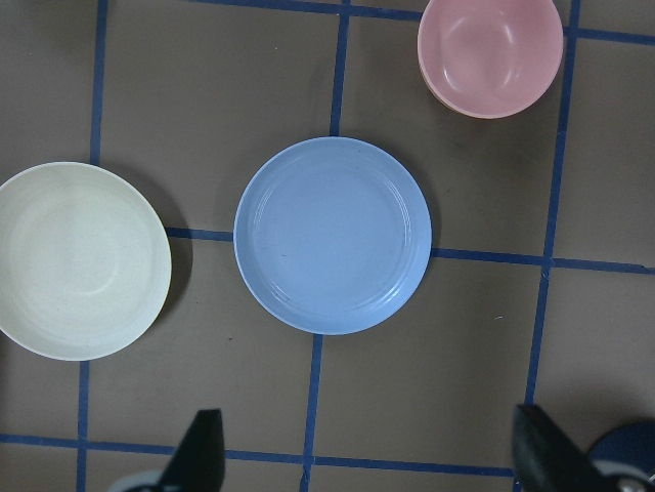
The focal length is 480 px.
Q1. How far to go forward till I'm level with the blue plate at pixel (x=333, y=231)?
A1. approximately 14 inches

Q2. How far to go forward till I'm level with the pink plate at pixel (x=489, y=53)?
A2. approximately 14 inches

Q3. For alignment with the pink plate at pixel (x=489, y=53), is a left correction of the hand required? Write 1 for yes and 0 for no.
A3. 0

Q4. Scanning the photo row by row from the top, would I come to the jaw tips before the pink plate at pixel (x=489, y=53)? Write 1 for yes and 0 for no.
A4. 0

